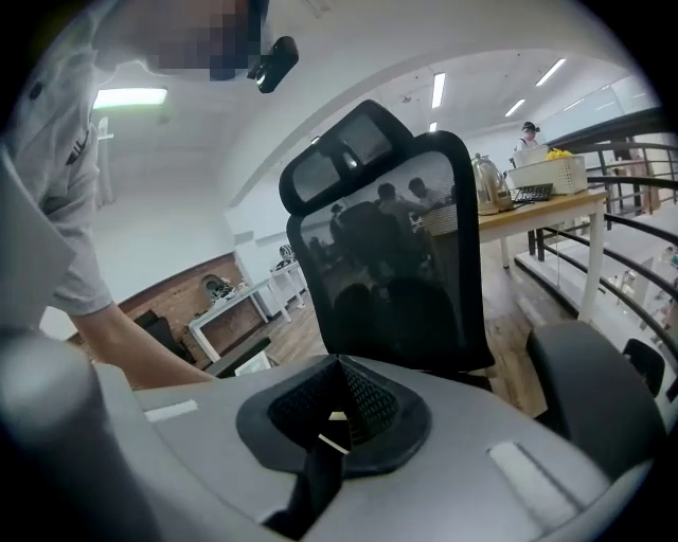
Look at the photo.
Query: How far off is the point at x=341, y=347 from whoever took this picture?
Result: 471 millimeters
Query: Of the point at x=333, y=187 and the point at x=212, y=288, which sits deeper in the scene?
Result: The point at x=212, y=288
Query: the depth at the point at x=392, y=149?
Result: 262 millimeters
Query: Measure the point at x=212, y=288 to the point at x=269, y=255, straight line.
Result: 1298 millimeters
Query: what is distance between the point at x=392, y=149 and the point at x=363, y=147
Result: 60 millimeters
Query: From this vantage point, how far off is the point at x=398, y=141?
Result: 248 millimeters
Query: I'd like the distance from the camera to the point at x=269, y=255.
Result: 3131 millimeters
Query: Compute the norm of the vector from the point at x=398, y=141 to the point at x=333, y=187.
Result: 181 millimeters
